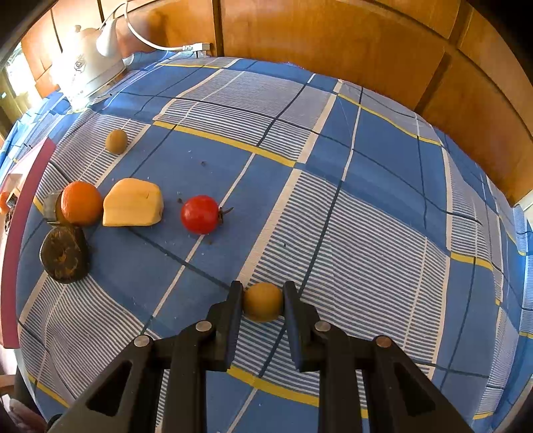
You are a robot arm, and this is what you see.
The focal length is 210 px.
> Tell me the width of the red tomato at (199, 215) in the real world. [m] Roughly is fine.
0.03
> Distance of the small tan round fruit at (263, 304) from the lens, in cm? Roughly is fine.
11
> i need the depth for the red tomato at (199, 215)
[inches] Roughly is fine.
5
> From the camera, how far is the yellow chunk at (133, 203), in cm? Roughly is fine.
12
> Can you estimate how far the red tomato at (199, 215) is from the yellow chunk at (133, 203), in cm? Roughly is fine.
5
